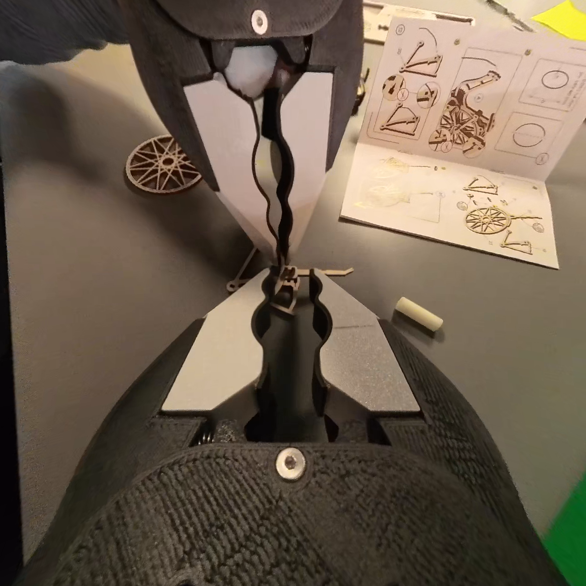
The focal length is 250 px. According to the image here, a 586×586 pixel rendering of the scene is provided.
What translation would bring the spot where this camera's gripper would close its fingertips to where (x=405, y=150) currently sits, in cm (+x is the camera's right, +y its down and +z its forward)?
(10.1, -11.4, 6.6)

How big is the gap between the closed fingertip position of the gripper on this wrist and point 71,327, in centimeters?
14.2

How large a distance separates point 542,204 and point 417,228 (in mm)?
111

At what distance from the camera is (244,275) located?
0.172 metres

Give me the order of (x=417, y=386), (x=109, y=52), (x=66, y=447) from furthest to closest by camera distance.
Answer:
(x=109, y=52) → (x=66, y=447) → (x=417, y=386)

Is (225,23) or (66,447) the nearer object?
(225,23)

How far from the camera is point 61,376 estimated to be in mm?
143

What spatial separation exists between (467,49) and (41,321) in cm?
35.7

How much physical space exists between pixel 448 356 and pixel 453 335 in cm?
1.5

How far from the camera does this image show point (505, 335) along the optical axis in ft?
0.526

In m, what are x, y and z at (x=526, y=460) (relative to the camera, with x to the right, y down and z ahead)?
(0.127, 0.091, 0.134)

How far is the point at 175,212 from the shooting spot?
0.189 meters

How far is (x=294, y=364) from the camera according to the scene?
15.0 centimetres

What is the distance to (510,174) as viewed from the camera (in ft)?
0.703

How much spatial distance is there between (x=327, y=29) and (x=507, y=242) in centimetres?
18.7

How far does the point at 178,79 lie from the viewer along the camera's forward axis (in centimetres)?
9.4

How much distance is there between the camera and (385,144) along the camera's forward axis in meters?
0.221

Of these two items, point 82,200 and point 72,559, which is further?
point 82,200

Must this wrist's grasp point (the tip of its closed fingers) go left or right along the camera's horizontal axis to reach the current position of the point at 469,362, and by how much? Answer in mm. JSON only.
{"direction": "right", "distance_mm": 111}

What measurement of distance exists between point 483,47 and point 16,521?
0.427 metres

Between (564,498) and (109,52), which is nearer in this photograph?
(564,498)

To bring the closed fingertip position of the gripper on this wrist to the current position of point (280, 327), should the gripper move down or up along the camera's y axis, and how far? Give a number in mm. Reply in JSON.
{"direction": "down", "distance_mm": 36}

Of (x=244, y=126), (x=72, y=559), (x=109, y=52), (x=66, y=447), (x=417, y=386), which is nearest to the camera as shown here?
(x=72, y=559)

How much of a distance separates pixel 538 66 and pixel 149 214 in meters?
0.312

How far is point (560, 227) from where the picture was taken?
195 millimetres

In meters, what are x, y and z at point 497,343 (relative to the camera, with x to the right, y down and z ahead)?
(0.132, 0.033, 0.158)

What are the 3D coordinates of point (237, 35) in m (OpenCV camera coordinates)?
(-0.020, -0.093, 0.089)
